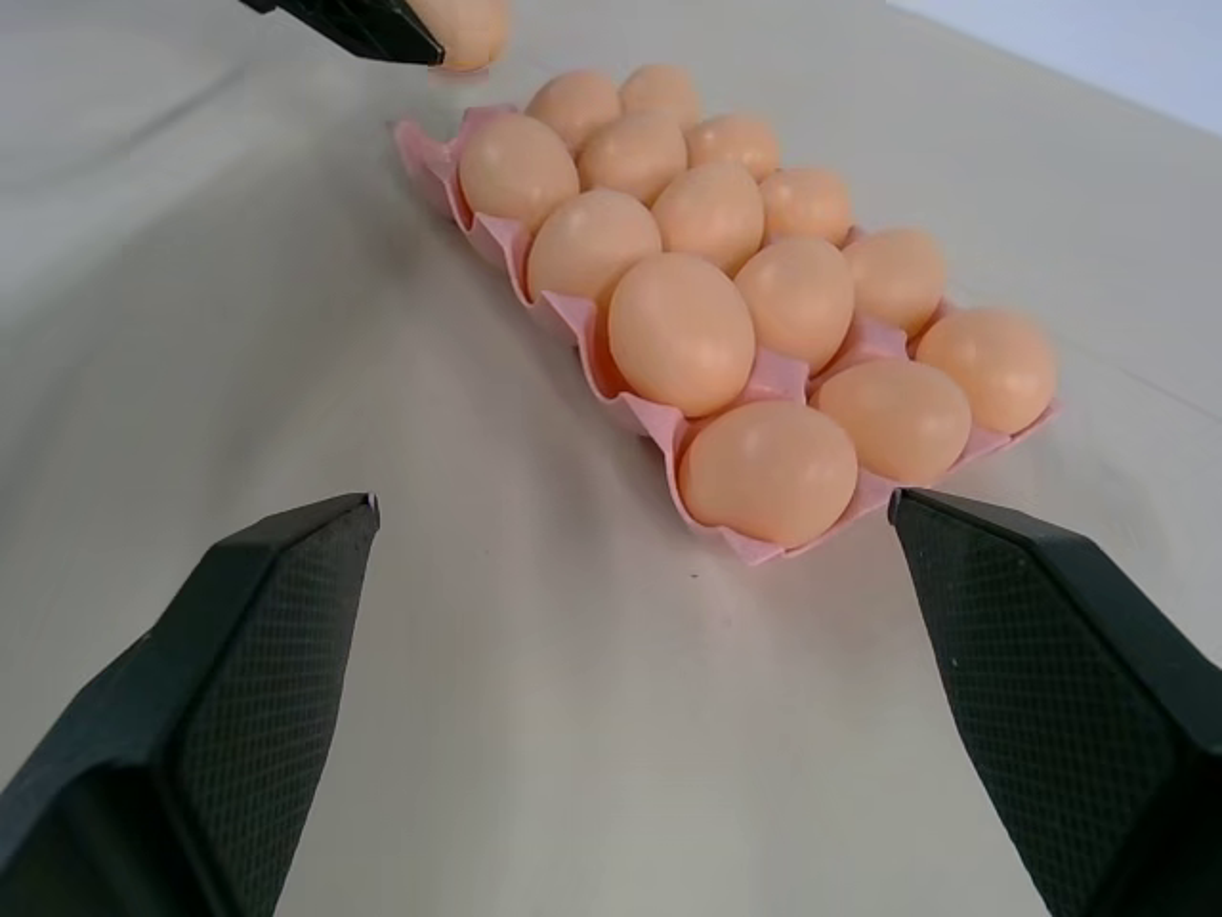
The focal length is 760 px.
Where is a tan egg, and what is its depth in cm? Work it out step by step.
Position in the image: (770, 469)
Edge pixels: (689, 446), (852, 492)
Span in pixels = sqrt((852 - 689)^2 + (492 - 446)^2) = 169 px
Physical span: about 4.3 cm
Depth = focal length * physical span / span in pixels = 760 * 4.3 / 169 = 19.3 cm
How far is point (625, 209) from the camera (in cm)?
23.7
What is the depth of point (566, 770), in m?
0.166
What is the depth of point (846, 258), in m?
0.263
